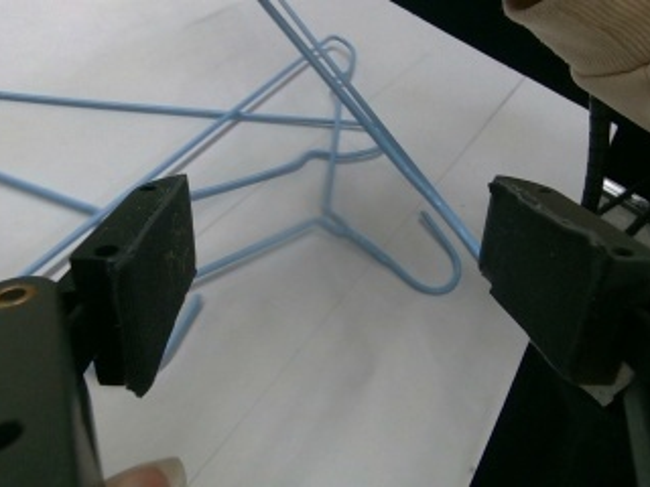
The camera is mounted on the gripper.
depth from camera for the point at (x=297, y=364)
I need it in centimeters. Approximately 23.4 centimeters
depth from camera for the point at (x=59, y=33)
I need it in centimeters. Approximately 33.7 centimeters
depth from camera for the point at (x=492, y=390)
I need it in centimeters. Approximately 25.7 centimeters
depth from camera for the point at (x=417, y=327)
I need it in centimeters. Approximately 26.8 centimeters
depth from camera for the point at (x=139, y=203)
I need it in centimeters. Approximately 9.1 centimeters
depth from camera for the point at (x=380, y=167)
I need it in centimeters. Approximately 34.1 centimeters
